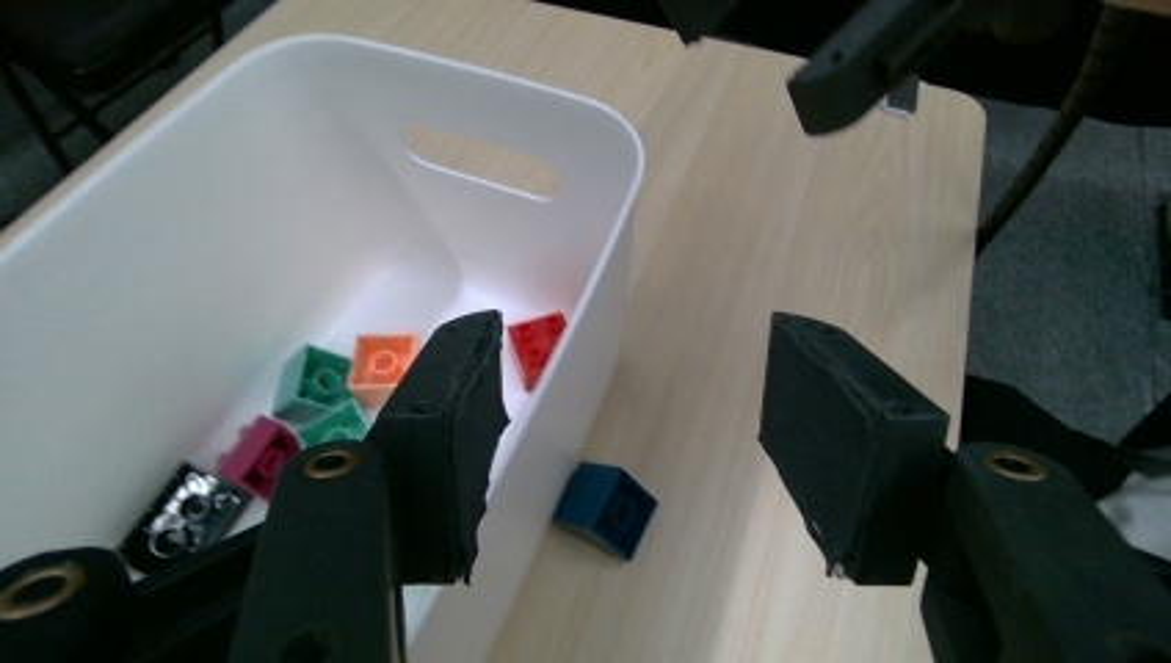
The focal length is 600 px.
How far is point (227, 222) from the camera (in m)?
0.267
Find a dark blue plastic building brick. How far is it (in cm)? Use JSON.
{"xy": [608, 504], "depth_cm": 27.4}
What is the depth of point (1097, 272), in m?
1.118
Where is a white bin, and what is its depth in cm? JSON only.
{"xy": [269, 230], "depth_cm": 28.9}
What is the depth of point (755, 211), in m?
0.395
